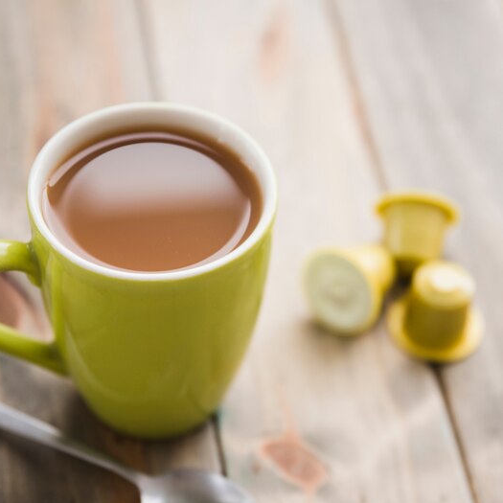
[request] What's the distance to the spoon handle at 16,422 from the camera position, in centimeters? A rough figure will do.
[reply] 47cm
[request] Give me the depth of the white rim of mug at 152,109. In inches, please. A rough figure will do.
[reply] 18in
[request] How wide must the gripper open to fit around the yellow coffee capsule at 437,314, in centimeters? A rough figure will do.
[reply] 4cm
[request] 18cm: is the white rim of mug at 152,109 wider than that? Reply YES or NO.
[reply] NO
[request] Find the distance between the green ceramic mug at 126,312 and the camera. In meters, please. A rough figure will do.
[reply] 0.41m
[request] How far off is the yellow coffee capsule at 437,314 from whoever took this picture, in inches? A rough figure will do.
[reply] 19in
